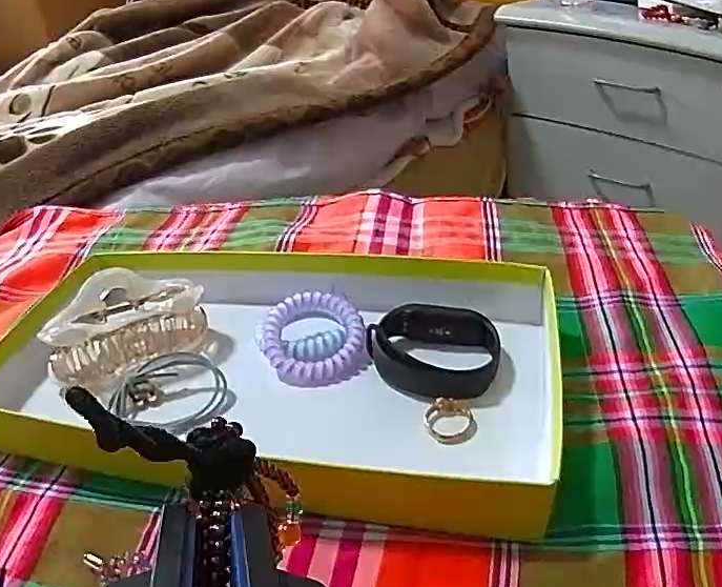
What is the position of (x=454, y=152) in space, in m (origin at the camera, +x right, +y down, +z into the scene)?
(0.146, -0.212, 0.958)

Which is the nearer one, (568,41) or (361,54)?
(568,41)

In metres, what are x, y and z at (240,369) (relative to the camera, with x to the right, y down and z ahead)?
(-0.061, 0.039, 0.323)

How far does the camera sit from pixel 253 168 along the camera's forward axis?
0.696 metres

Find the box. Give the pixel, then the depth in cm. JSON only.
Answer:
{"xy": [421, 494], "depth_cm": 22.3}

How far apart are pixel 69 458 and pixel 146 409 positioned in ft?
0.159

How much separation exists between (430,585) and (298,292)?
0.563 feet

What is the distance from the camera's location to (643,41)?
0.779 m

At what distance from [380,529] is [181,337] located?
15.5 centimetres

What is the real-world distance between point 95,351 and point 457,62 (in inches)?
27.75

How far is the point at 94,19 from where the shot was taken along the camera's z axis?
54.74 inches

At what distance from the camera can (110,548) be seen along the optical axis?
22.8cm

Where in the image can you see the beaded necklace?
[217, 552]

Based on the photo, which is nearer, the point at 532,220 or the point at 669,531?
the point at 669,531

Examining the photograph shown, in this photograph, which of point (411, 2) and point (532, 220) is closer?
point (532, 220)

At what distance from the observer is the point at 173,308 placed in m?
0.317

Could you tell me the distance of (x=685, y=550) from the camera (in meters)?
0.216

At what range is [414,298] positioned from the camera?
0.355 meters

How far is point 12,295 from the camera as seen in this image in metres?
0.413
